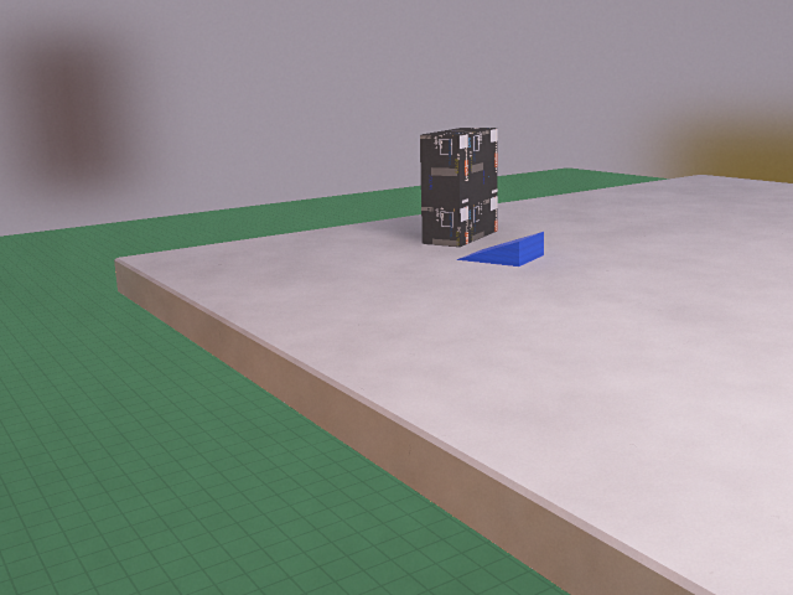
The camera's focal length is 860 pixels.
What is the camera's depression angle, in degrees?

approximately 15 degrees

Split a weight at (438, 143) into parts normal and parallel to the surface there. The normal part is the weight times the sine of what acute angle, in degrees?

approximately 0 degrees

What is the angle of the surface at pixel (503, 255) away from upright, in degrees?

approximately 0 degrees

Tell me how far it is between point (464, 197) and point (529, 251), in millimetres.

approximately 85 millimeters

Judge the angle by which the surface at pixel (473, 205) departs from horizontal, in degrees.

approximately 90 degrees

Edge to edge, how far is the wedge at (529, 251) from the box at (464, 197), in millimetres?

approximately 19 millimeters

